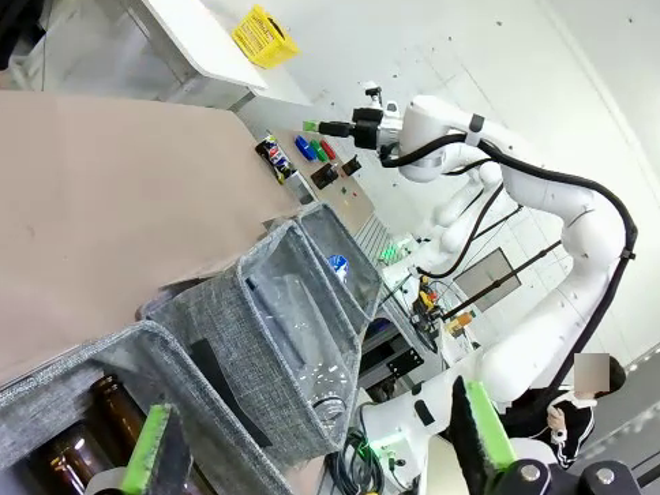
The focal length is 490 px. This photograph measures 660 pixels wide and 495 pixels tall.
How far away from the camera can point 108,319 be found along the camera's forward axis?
42.8 centimetres

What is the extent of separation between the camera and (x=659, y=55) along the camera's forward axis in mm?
2452

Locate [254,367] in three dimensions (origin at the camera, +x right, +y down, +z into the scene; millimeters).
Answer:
(-69, 110, 441)

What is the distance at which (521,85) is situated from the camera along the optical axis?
2999mm

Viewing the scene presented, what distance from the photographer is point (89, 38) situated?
1.799 meters

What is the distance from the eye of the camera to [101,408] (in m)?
0.340

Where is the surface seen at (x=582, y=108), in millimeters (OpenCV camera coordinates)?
(1697, -938, 2937)

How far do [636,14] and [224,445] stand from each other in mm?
3306

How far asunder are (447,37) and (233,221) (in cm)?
277.0

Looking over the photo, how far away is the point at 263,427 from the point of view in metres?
0.455

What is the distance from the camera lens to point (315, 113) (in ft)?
10.858

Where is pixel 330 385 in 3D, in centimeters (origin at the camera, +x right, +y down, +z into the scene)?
(0.2, 18.3, 64.3)

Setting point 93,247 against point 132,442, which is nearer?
point 132,442

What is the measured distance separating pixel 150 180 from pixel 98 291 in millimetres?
241

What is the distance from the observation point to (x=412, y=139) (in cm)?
98.2

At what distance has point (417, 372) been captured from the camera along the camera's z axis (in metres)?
2.148

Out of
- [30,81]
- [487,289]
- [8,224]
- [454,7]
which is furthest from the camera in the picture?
[454,7]

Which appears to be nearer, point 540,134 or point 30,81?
point 30,81

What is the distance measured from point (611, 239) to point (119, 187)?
81.0 cm

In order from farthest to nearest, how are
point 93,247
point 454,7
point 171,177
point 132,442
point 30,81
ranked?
point 454,7 → point 30,81 → point 171,177 → point 93,247 → point 132,442

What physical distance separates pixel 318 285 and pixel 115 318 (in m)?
0.338

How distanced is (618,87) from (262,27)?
235.9 cm

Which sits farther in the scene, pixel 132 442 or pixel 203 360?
pixel 203 360
